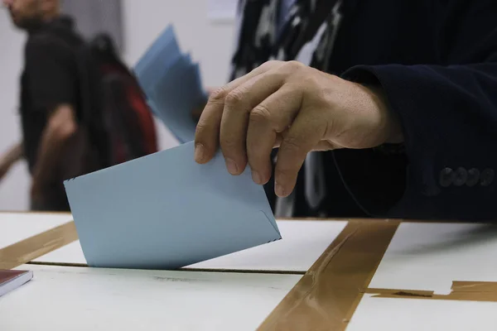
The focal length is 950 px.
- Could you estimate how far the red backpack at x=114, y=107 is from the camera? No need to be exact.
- It's roughly 298 centimetres from the lens.
